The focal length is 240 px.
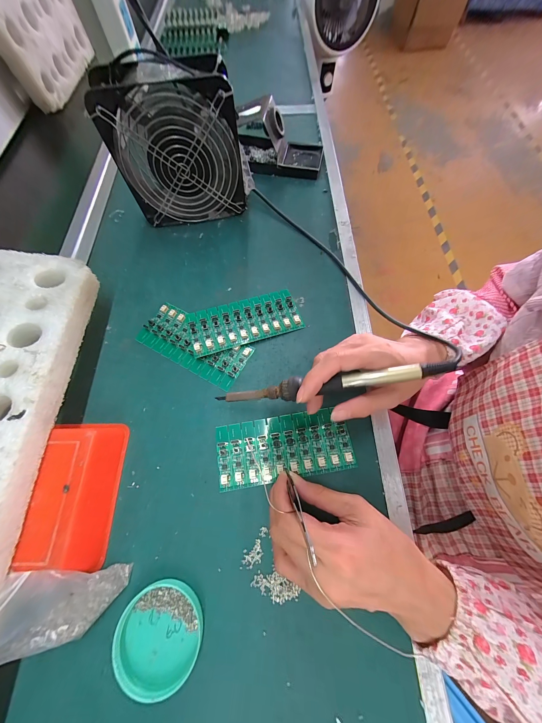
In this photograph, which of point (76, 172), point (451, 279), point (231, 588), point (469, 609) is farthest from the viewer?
point (451, 279)

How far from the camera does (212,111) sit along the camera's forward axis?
257 millimetres

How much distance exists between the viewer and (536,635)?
15.4 centimetres

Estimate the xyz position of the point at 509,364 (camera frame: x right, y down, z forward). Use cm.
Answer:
(22.5, 0.2, 22.6)

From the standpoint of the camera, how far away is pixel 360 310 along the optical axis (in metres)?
0.309

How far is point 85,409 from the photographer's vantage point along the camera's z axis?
0.881ft

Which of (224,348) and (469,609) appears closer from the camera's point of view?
(469,609)

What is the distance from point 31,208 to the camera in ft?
1.479

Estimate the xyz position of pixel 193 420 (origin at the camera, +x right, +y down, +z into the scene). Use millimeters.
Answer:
(-85, 65, 264)

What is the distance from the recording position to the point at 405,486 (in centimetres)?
34.8

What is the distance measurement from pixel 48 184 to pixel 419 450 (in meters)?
0.846

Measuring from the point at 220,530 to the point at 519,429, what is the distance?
0.281 meters

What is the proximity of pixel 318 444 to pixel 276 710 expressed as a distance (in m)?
0.198

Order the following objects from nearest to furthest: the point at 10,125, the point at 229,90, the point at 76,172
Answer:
the point at 229,90 < the point at 10,125 < the point at 76,172

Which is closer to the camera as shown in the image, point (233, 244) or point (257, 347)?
point (257, 347)

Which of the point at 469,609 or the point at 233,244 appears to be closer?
the point at 469,609

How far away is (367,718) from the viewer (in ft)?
0.593

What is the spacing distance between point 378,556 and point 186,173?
1.434ft

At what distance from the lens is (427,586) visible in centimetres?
16.8

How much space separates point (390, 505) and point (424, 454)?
0.162 metres

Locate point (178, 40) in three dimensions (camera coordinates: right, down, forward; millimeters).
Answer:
(-224, -773, 576)

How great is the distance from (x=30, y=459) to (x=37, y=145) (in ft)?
2.187

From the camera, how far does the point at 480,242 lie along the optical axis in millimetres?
1364
